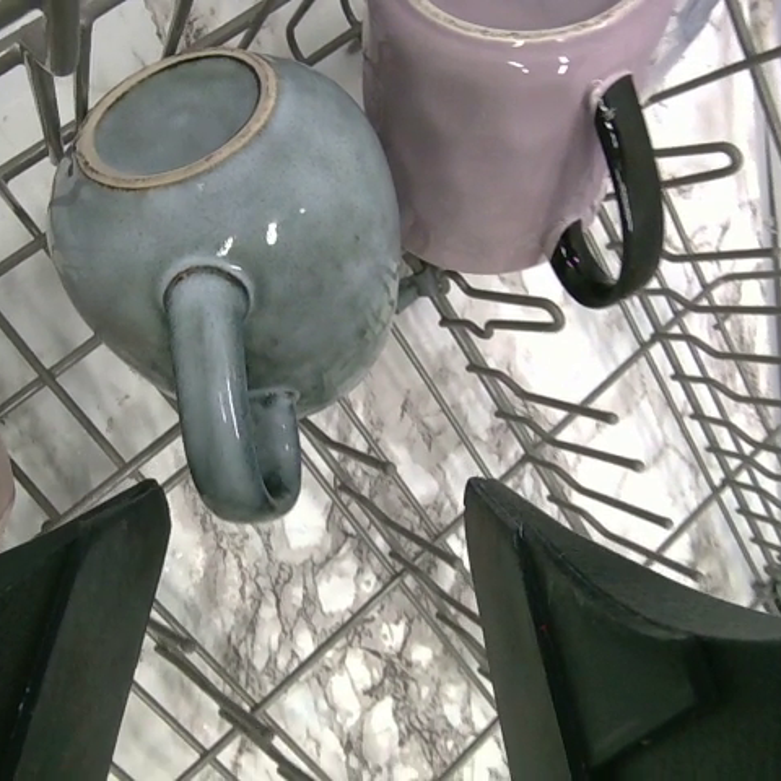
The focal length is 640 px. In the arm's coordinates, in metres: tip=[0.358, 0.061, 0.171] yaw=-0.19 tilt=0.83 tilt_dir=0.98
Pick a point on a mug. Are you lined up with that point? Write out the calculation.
Mug: pixel (223, 212)
Going straight down, the gripper lands at: (280, 460)
Offset right in the image ~ -0.017 m
Offset up in the image ~ 0.060 m
Image right, in the arm's axes = (cos(yaw), sin(yaw)) = (cos(-0.19), sin(-0.19)) = (0.982, -0.189)
Image up, in the arm's axes = (-sin(yaw), cos(yaw)) = (0.189, 0.982)
Move = offset right * image right + offset up * image up = -0.017 * (0.982, -0.189) + 0.060 * (0.189, 0.982) = (-0.005, 0.062) m
Goal = tip + move = (0.358, 0.061) + (-0.005, 0.062) = (0.353, 0.123) m
Distance to move = sqrt((-0.005)**2 + 0.062**2) = 0.062 m
Lined up (within 0.02 m)? 0.062 >= 0.02, so no
